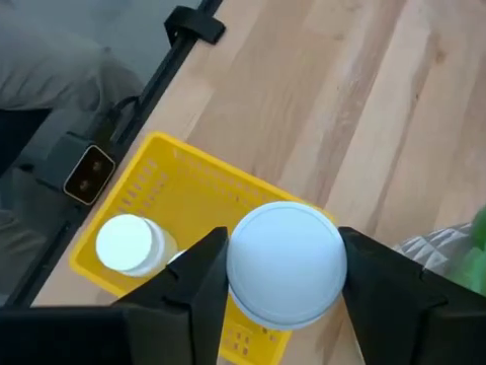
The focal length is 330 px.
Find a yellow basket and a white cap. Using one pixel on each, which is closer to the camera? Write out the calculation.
Yellow basket: at (179, 188), depth ≈ 30.1 cm
White cap: at (287, 257), depth ≈ 10.6 cm
Depths: 10.6 < 30.1
Answer: white cap
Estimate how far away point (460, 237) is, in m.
0.17
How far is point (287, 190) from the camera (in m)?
0.30
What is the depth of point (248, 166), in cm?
31.1
